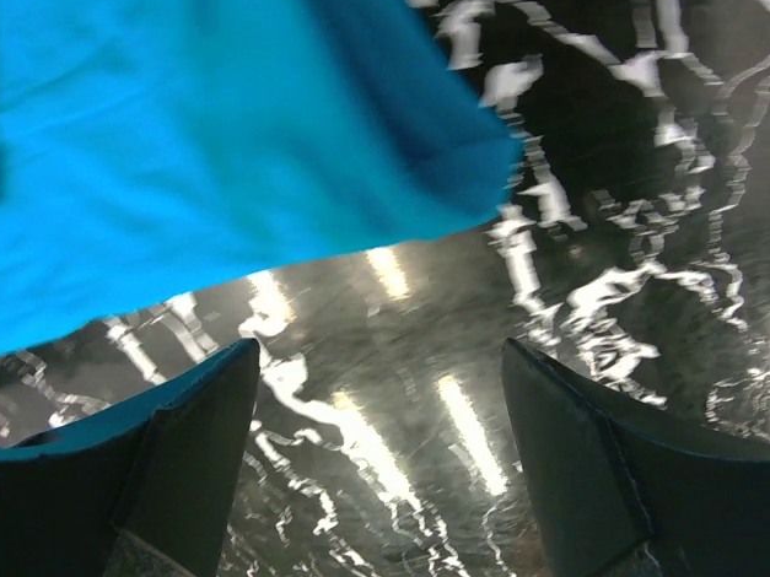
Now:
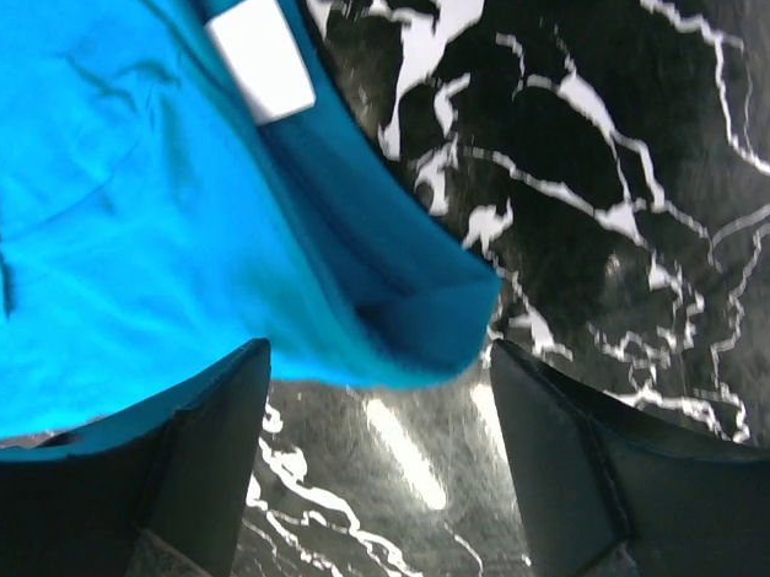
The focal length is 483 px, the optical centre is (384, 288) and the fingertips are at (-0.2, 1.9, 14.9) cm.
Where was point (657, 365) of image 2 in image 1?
[665, 235]
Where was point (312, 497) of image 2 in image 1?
[307, 412]
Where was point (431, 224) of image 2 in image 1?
[451, 82]
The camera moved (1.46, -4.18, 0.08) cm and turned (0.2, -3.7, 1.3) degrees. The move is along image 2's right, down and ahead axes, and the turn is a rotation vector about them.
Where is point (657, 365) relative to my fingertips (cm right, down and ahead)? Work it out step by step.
In image 1: (665, 235)
Lens distortion: small
With the camera's turn undone = (665, 235) rotated by (-0.2, 3.7, -1.3) degrees = (707, 228)
Disparity in y = 228 - 365 = -137 px
Pixels from centre = 228 - 288 = -60 px
Depth = (focal length * move down - pixels from centre * move ahead) / disparity = (483 * (-4.18) - (-60) * 0.08) / (-137) = (-2018.94 - (-4.8)) / (-137) = -2014.14 / (-137) = 14.7 cm
Right of the camera = (x - centre x) * depth / focal length = (657 - 384) * 14.7 / 483 = 8.3 cm
Down from the camera = (y - centre y) * depth / focal length = (365 - 288) * 14.7 / 483 = 2.3 cm
From the fingertips = (right, down, depth) - fingertips = (8.3, 2.3, 14.7) - (-0.2, 1.9, 14.9) = (8.5, 0.4, -0.2) cm
If I closed now, would that point be between the fingertips? no
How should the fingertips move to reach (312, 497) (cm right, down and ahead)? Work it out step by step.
In image 1: (307, 412)
Lens distortion: small
With the camera's turn undone = (307, 412) rotated by (-0.2, 3.7, -1.3) degrees = (341, 414)
Disparity in y = 414 - 497 = -83 px
Pixels from centre = 414 - 288 = 126 px
Depth = (focal length * move down - pixels from centre * move ahead) / disparity = (483 * (-4.18) - 126 * 0.08) / (-83) = (-2018.94 - 10.08) / (-83) = -2029.02 / (-83) = 24.4 cm
Right of the camera = (x - centre x) * depth / focal length = (312 - 384) * 24.4 / 483 = -3.6 cm
Down from the camera = (y - centre y) * depth / focal length = (497 - 288) * 24.4 / 483 = 10.6 cm
From the fingertips = (right, down, depth) - fingertips = (-3.6, 10.6, 24.4) - (-0.2, 1.9, 14.9) = (-3.4, 8.7, 9.5) cm
If I closed now, would that point be between the fingertips? no
